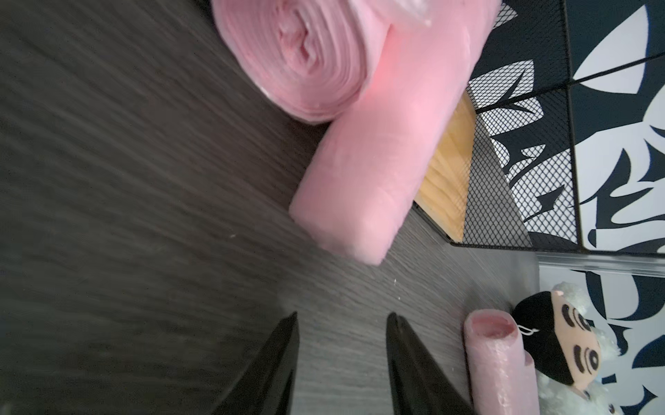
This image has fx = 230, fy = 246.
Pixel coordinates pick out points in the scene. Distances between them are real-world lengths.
point (x=531, y=243) to point (x=77, y=113) straight line:
266 millimeters
camera-to-point (x=531, y=243) distance:
189 millimeters
distance camera to point (x=278, y=377):
73 millimeters
depth reading for point (x=473, y=250):
283 millimeters
farthest of point (x=188, y=331) and point (x=413, y=226):
Point (x=413, y=226)
point (x=411, y=299) depth:
174 millimeters
point (x=411, y=299) distance from point (x=278, y=377):
126 millimeters
point (x=77, y=113) z-depth:
62 millimeters
